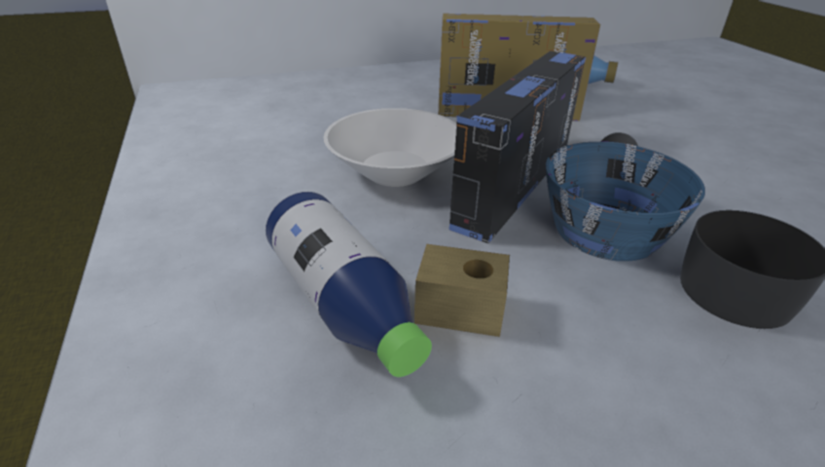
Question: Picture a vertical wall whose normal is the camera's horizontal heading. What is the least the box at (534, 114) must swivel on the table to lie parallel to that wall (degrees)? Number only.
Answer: 58

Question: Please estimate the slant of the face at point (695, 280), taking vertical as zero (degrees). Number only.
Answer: 6

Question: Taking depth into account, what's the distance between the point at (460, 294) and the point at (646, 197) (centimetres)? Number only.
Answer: 24.0

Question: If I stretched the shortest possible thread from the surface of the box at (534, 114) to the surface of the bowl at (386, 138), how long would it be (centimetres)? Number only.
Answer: 2.7

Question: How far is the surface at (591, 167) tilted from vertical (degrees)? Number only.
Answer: 17

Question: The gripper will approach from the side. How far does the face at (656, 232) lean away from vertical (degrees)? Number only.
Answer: 16

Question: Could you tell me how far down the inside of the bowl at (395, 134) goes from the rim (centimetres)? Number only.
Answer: 3.5

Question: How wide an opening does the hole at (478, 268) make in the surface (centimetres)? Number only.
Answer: 2.1

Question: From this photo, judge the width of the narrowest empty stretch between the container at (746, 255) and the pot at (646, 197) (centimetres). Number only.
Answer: 0.6

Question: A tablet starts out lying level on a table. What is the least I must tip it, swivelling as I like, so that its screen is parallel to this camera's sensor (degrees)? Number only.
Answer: 55

